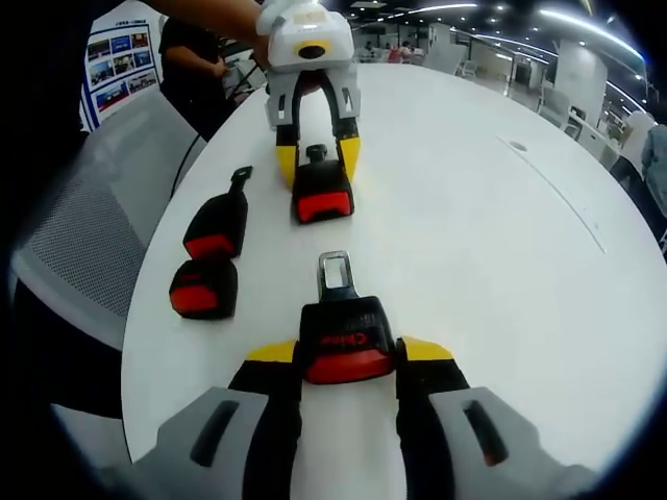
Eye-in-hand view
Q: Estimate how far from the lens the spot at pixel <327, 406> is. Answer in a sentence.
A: The estimated depth of the spot at pixel <327, 406> from the camera is 97 mm.
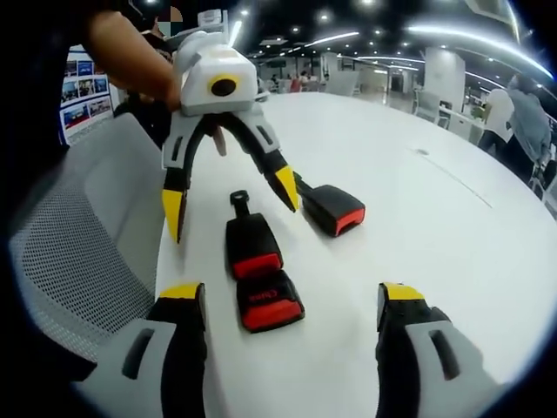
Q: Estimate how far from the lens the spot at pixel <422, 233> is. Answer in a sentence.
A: The estimated depth of the spot at pixel <422, 233> from the camera is 189 mm.
